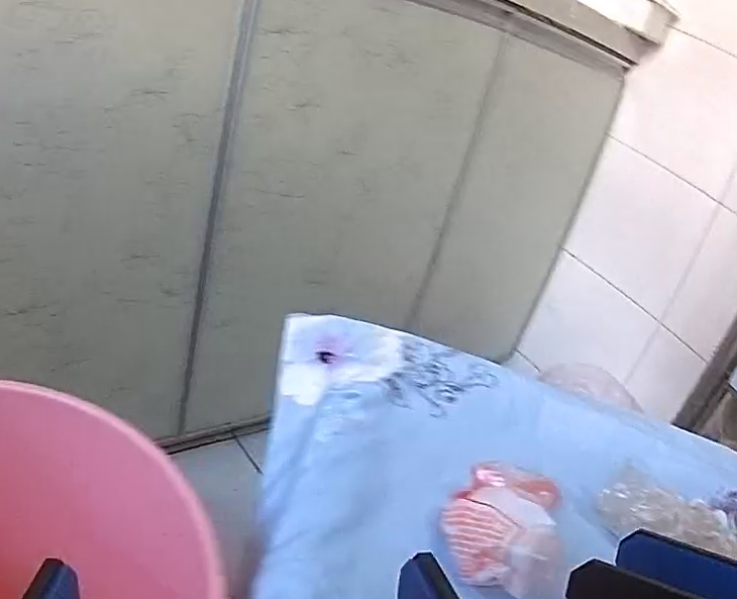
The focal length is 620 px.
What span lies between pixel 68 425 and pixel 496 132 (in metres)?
0.789

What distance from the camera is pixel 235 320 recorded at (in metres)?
0.792

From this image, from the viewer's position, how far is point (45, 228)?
558 millimetres

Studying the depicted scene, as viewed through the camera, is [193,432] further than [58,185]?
Yes

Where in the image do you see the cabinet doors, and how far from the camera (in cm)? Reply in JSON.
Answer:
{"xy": [36, 169], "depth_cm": 52.1}

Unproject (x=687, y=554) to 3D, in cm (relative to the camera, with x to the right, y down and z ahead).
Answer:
(10.3, 7.2, 16.5)

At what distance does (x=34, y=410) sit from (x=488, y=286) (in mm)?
941

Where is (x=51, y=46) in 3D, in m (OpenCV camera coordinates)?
(-0.264, -0.238, 0.471)

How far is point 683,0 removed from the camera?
930mm

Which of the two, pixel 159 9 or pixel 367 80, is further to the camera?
pixel 367 80

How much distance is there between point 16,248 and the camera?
1.795 feet

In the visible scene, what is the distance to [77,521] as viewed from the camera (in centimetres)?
29.5

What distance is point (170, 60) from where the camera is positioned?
552 millimetres

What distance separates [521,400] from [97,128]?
0.446 meters

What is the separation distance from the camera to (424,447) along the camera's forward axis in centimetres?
33.9

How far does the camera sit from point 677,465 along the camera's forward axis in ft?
1.309

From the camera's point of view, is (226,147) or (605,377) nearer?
(226,147)

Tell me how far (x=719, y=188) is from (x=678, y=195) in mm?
84
